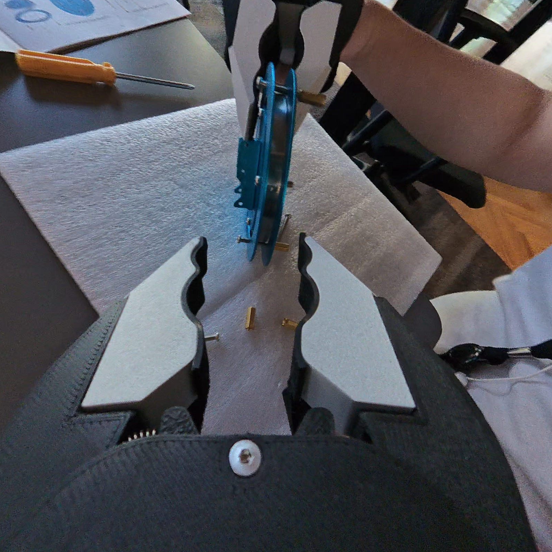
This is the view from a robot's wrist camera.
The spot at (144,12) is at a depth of 29.1 cm.
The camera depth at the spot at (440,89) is 27.8 cm.
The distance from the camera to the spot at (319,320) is 8.6 cm.
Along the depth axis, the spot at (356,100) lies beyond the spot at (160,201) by 40.4 cm.
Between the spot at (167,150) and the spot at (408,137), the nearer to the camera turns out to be the spot at (167,150).
